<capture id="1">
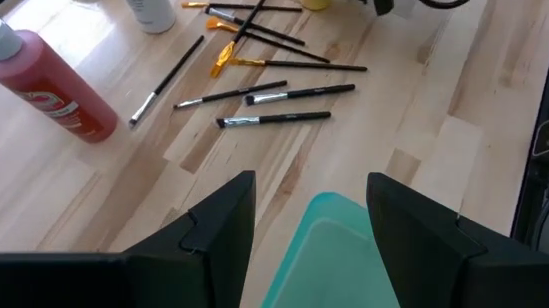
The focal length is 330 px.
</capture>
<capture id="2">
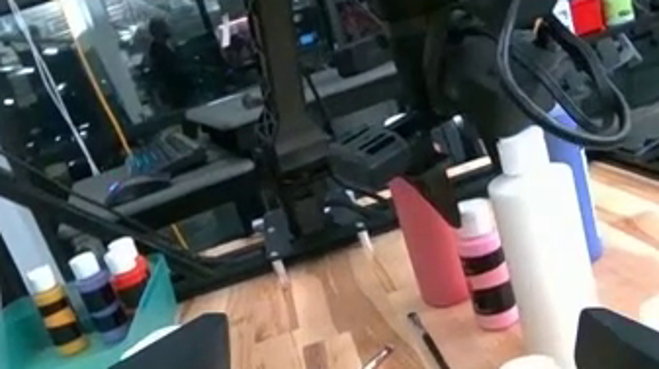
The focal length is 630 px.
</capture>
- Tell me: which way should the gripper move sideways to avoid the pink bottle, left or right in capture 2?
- Left.
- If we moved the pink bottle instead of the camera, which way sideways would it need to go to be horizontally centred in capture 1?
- Right.
